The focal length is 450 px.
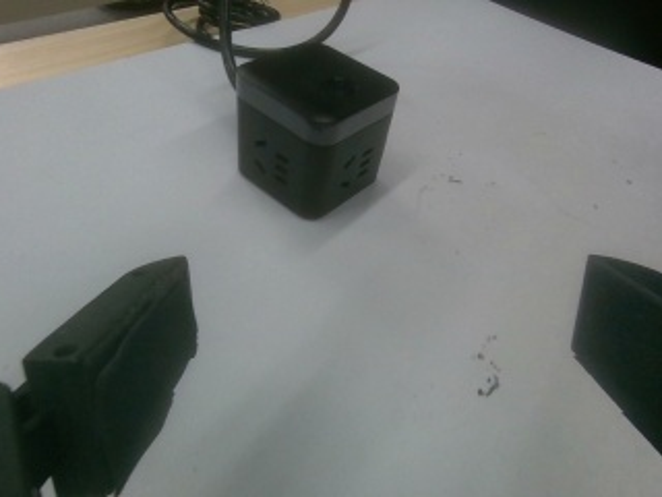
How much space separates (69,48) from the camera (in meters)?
0.35

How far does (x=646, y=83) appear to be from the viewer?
15.90 inches

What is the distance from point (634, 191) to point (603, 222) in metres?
0.05

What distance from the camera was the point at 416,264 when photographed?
0.704 feet

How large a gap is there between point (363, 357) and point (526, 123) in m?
0.24

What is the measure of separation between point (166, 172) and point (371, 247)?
0.11 metres

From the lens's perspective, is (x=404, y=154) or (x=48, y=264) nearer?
(x=48, y=264)

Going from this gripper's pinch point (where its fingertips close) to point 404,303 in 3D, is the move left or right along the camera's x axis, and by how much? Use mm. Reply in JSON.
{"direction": "right", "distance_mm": 21}

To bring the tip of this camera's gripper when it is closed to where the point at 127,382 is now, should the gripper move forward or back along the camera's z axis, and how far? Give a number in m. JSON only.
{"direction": "back", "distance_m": 0.047}

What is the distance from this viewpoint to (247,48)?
0.33 metres

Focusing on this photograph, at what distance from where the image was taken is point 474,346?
0.19 meters

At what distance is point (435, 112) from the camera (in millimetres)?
316

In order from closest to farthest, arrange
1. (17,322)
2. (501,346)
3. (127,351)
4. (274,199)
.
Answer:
1. (127,351)
2. (17,322)
3. (501,346)
4. (274,199)

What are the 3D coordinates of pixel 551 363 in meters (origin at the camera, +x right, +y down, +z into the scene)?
(0.093, 0.048, 0.186)

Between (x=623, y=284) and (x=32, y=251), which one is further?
(x=32, y=251)

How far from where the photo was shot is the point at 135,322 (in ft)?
0.23

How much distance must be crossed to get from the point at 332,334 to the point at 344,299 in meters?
0.02

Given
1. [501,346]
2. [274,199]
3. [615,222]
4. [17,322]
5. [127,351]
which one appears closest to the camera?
[127,351]

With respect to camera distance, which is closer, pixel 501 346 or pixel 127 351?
pixel 127 351

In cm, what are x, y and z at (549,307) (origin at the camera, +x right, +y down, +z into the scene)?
(10.2, 2.8, 20.7)

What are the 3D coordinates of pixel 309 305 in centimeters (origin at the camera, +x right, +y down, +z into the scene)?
(-0.9, 2.4, 19.0)

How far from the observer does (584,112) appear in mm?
348

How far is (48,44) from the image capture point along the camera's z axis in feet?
1.15

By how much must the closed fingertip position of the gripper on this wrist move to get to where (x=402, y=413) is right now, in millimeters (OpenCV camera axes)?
(14, 52, 50)

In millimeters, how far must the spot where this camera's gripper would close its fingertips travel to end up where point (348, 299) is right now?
83

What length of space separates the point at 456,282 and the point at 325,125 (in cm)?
9.3

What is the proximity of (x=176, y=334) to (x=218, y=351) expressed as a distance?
0.305 feet
